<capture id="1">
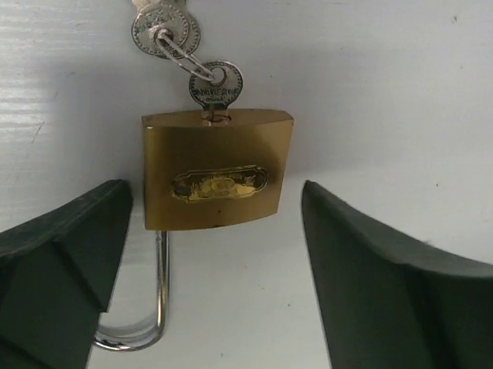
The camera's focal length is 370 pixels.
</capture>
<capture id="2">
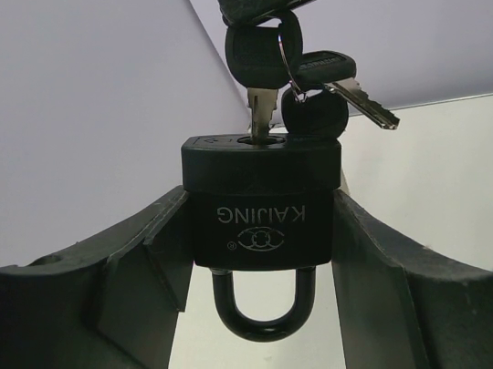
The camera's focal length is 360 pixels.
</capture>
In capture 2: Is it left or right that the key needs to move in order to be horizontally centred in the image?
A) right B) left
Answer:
B
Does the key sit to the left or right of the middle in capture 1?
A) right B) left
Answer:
B
